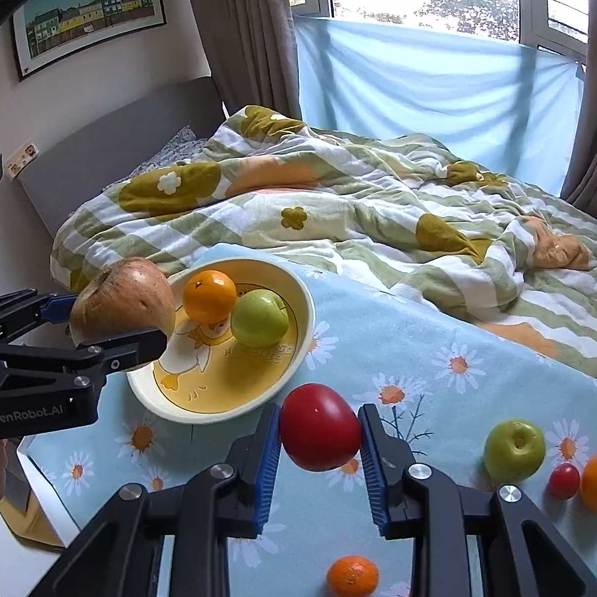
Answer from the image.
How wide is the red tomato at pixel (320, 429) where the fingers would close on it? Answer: 2.9cm
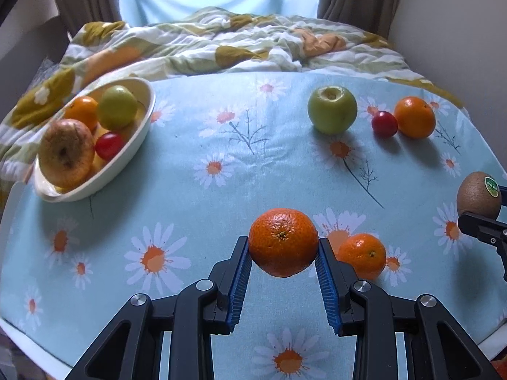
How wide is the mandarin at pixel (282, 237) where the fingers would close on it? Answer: 3.4cm
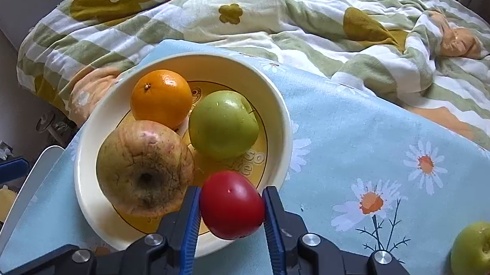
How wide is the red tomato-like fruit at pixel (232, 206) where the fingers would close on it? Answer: 2.9cm
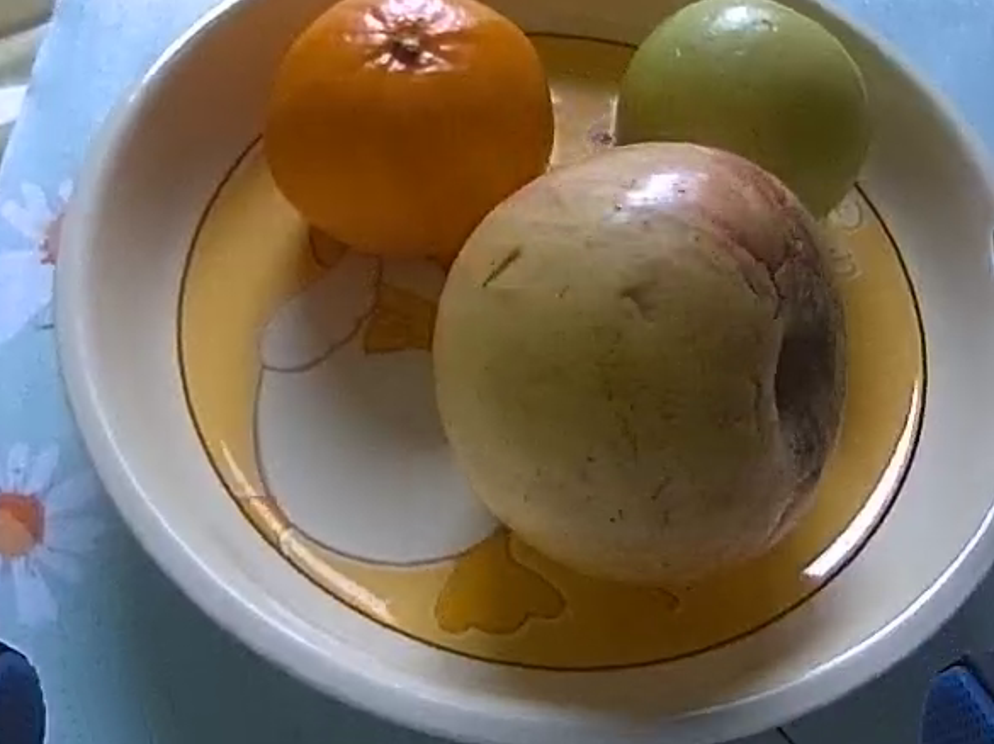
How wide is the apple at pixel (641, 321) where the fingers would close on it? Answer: 6.1cm
